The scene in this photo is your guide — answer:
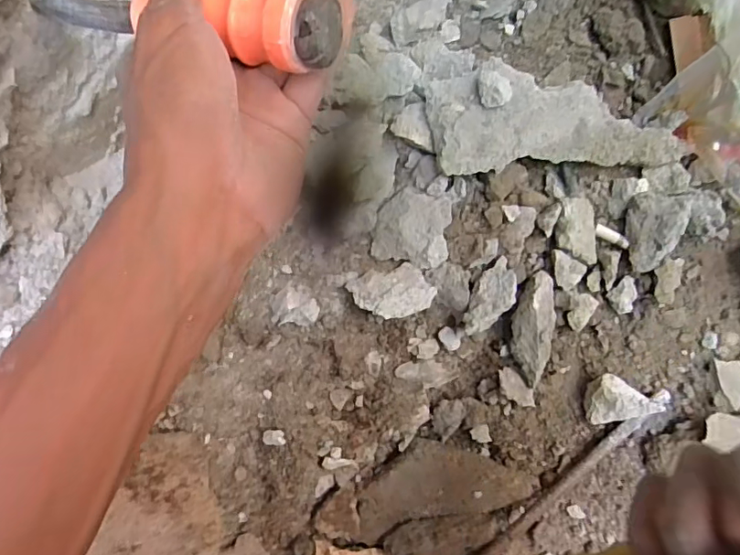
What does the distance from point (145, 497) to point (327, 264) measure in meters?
0.19

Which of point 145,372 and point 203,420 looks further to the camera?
point 203,420

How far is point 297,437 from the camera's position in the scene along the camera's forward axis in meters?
0.35

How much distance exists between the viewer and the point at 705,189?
375 mm

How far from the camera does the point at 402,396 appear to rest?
0.36m

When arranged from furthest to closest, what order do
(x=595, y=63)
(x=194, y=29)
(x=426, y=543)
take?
(x=595, y=63), (x=426, y=543), (x=194, y=29)

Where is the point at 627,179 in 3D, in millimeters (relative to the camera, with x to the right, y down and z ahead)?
(181, -69, 377)

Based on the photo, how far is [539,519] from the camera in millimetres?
370

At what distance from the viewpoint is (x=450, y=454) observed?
1.161 feet

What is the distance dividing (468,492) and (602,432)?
10.3 centimetres

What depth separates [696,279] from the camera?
1.251 feet

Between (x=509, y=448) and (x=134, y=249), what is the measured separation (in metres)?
0.30

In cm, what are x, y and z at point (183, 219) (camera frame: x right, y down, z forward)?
(-6.6, -2.0, 18.4)

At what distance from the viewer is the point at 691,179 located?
1.242 ft

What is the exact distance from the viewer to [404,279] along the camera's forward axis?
0.36 m

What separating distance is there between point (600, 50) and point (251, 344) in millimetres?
326

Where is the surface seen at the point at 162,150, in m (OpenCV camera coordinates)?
(-0.071, -0.043, 0.178)

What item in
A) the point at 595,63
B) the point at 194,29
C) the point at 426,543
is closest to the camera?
the point at 194,29

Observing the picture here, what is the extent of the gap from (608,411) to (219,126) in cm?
31.3

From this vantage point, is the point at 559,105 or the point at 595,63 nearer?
the point at 559,105

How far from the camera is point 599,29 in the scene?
1.261ft

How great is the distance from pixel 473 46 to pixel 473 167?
4.11 inches

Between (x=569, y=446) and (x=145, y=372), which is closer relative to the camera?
(x=145, y=372)
